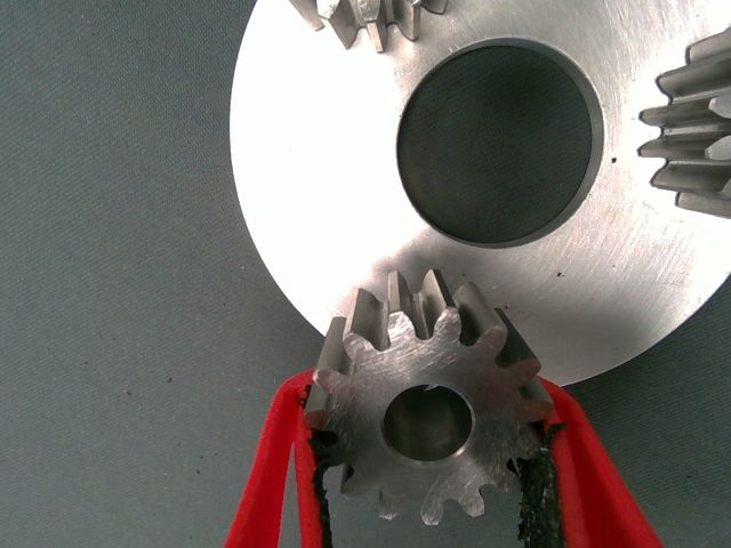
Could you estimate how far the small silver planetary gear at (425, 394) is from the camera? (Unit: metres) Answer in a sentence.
The small silver planetary gear at (425, 394) sits 0.083 metres from the camera.
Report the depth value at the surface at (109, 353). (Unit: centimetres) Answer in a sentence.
Measured from the camera, the surface at (109, 353) is 13.9 centimetres away.
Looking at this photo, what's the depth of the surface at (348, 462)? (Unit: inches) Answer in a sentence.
The depth of the surface at (348, 462) is 3.0 inches.
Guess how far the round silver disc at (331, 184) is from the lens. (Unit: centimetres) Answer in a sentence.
The distance between the lens and the round silver disc at (331, 184) is 11.6 centimetres.
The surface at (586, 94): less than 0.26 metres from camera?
Yes.
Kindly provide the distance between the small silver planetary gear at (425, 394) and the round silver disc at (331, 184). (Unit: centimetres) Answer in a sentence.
The round silver disc at (331, 184) lies at a distance from the small silver planetary gear at (425, 394) of about 6.0 centimetres.
